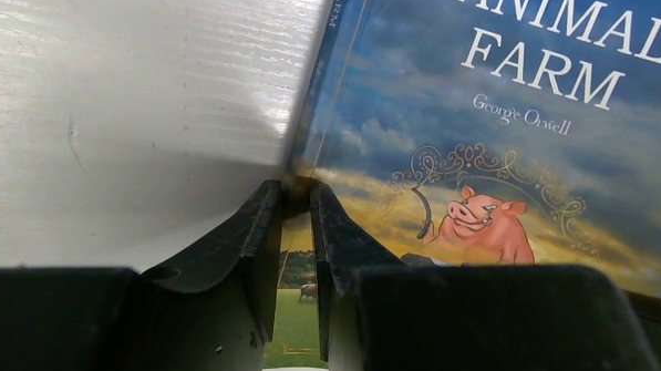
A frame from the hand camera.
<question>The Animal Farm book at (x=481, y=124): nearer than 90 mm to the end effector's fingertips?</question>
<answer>yes</answer>
